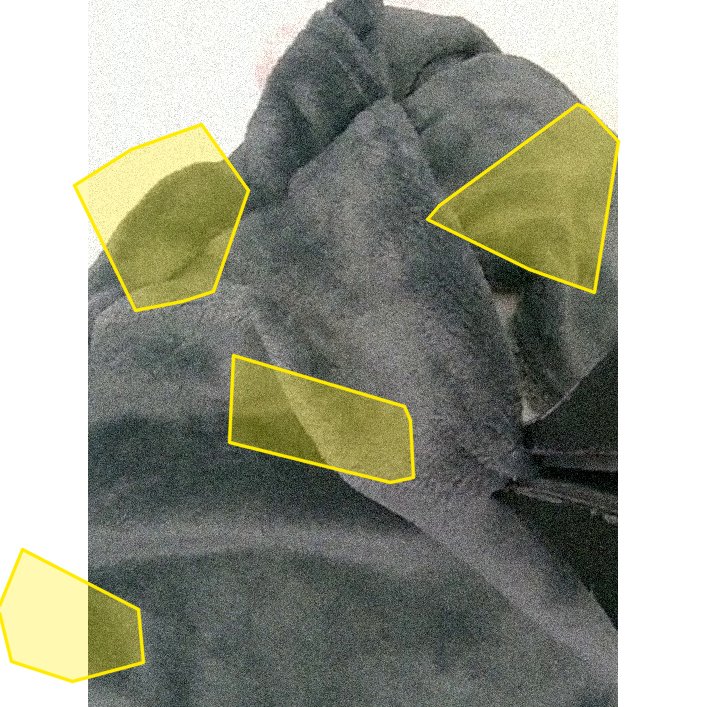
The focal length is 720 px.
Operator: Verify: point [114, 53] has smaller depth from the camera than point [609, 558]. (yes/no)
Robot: no
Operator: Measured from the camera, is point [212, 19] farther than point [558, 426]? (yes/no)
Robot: yes
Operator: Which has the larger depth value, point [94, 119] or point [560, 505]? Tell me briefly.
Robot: The farther one is point [94, 119].
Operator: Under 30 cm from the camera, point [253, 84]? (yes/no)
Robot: no
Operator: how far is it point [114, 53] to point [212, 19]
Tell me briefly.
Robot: Approximately 6.7 cm.
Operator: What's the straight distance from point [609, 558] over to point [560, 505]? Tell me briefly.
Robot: Roughly 1.8 cm.
